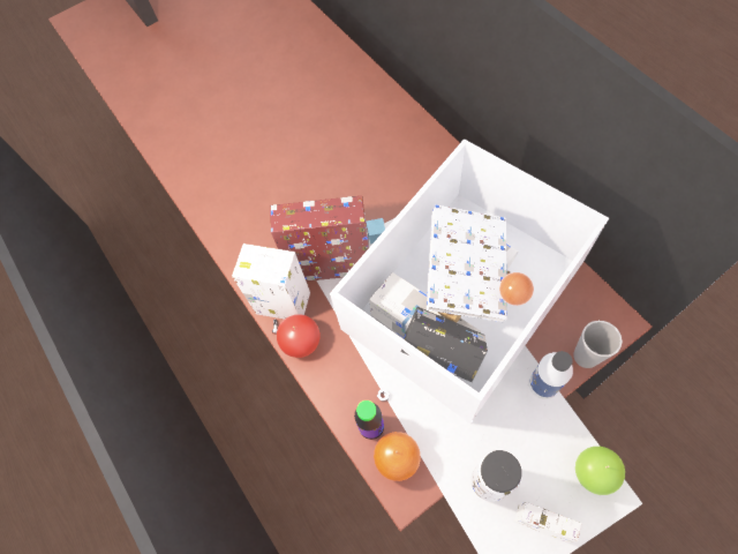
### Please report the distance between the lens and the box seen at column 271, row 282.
about 0.975 m

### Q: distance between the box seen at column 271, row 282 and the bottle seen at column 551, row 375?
about 0.491 m

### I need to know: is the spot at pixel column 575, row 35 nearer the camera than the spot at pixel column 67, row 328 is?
yep

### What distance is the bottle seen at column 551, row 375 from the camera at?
about 0.931 m

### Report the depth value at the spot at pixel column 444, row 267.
about 0.994 m

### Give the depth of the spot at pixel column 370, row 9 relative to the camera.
about 1.513 m

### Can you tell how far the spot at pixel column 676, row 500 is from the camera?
about 1.655 m

